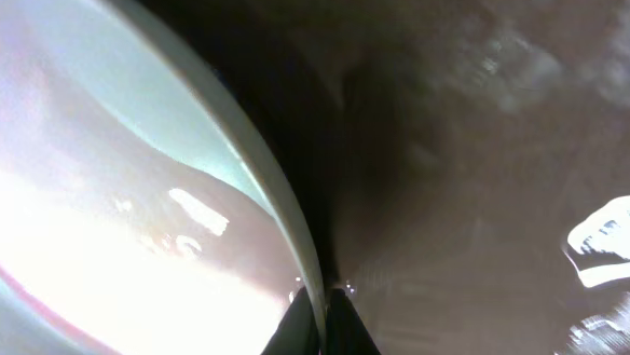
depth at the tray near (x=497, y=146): 6.7 cm
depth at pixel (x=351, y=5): 6.4 cm
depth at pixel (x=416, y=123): 7.0 cm
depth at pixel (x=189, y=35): 7.7 cm
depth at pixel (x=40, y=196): 12.3 cm
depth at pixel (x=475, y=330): 9.1 cm
